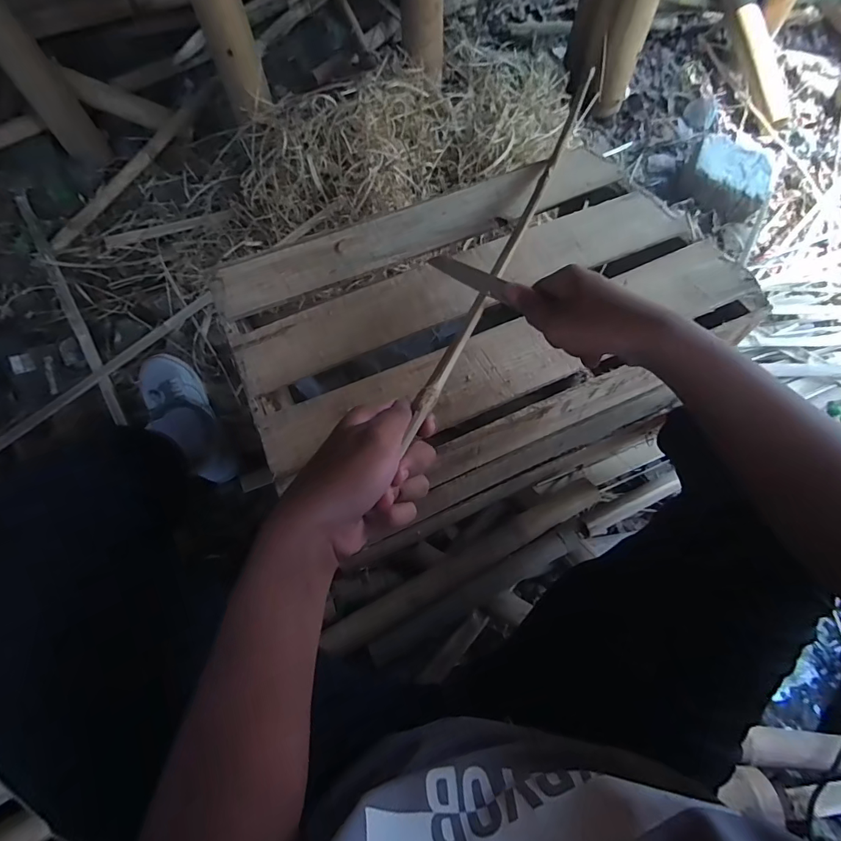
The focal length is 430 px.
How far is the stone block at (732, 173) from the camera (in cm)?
115.5
